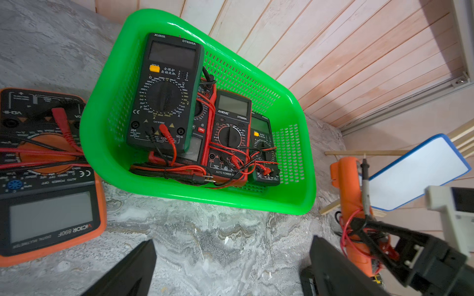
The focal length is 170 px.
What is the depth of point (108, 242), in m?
0.214
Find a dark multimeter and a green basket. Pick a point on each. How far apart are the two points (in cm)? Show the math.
Dark multimeter: at (173, 56), depth ≈ 24.4 cm
Green basket: at (111, 156), depth ≈ 16.6 cm
Gap in the image plane ≈ 14.1 cm
Depth gap = 24.4 - 16.6 = 7.8 cm
Distance = √(gap in the image plane² + depth gap²) = √(14.1² + 7.8²) = 16.1 cm
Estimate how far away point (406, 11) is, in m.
0.349
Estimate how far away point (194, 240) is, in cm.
26.9
